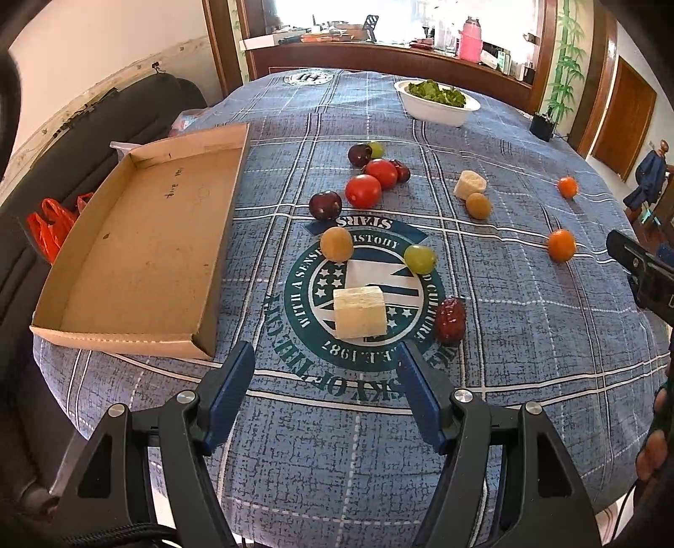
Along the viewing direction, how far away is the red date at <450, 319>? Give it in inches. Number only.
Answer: 6.0
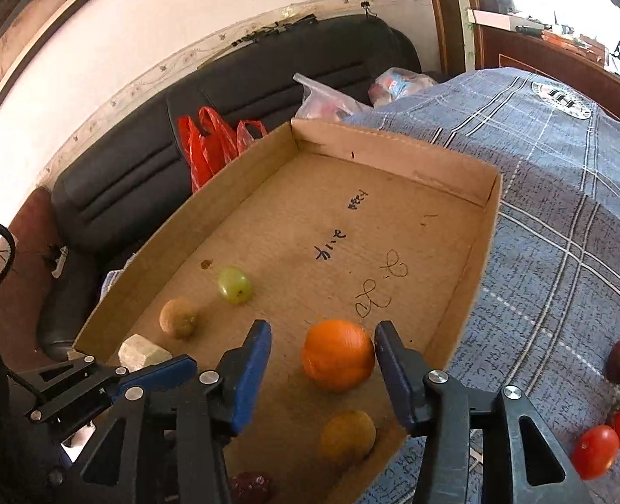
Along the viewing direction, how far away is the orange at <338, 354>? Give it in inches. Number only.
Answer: 4.2
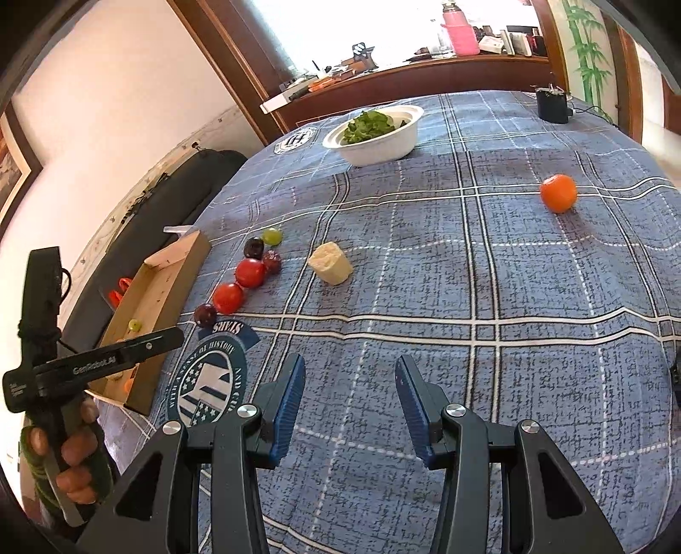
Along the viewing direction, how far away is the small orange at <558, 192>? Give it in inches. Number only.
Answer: 6.0
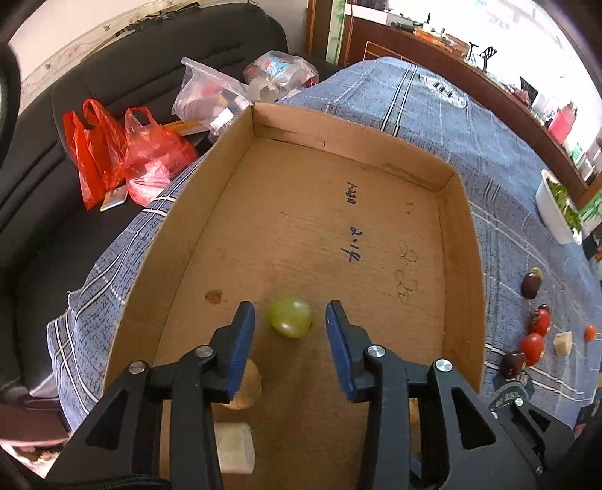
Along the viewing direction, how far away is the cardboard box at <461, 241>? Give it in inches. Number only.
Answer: 6.1
